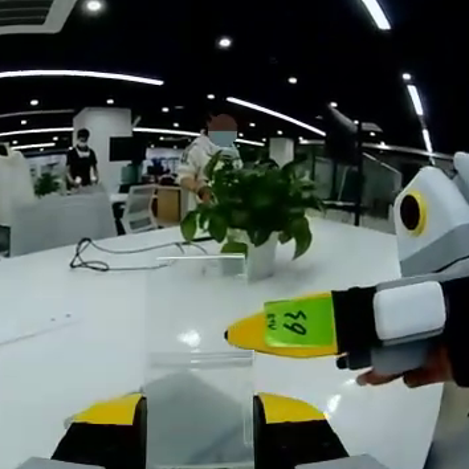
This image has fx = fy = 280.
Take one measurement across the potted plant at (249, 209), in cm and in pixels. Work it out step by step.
Real size ≈ 26.4 cm
Opposite edges: (211, 193), (310, 235)
Size in pixels = √((310 − 211)² + (235 − 193)²) = 108 px
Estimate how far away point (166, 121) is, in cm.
515.8
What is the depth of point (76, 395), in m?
0.316
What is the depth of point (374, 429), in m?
0.247
